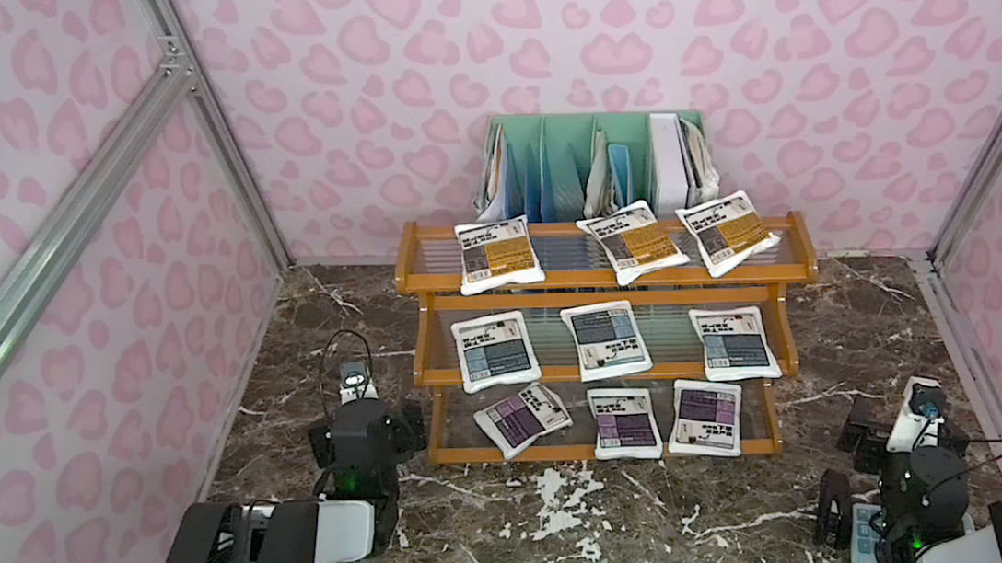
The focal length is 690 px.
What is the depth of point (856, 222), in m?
1.228
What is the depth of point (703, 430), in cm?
97.4
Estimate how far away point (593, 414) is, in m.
0.985
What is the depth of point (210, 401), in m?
1.068
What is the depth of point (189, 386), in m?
1.005
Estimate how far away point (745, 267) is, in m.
0.797
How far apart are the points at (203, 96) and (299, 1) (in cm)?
20.4
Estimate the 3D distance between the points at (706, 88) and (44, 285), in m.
0.865
